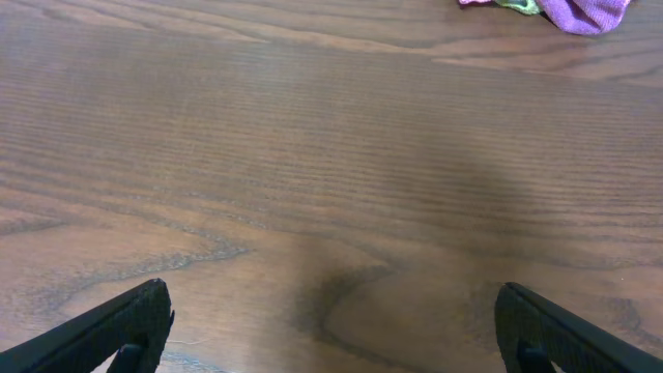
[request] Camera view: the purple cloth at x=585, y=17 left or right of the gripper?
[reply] right
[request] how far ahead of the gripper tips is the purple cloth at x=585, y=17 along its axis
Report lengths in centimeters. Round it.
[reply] 26
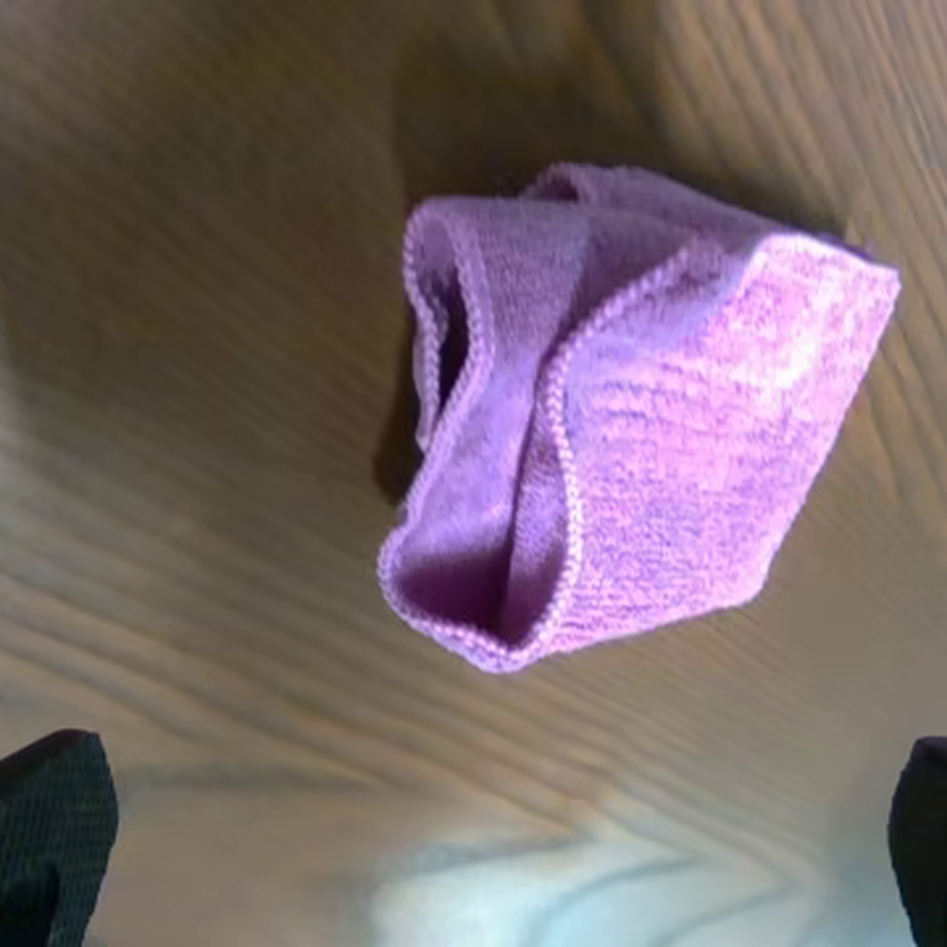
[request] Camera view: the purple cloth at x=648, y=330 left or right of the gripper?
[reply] right
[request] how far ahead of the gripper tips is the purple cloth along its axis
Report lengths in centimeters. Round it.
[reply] 10
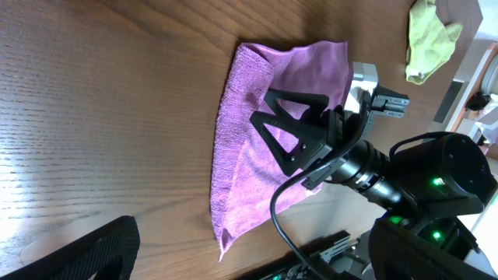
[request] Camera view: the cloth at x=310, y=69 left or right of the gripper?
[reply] right
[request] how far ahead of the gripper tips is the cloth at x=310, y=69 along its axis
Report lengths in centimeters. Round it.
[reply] 31
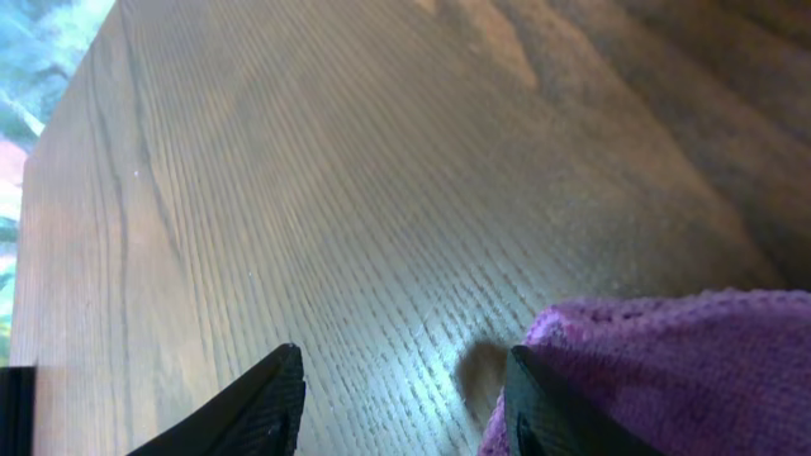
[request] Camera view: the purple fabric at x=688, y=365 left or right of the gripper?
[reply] right
